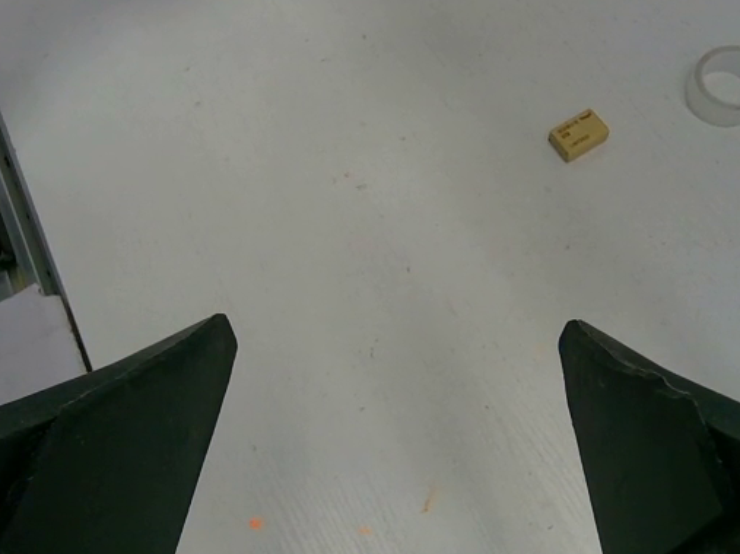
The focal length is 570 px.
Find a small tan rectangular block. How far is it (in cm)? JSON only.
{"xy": [586, 130], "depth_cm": 36.8}
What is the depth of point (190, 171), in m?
0.40
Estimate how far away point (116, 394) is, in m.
0.09
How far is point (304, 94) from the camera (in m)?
0.41
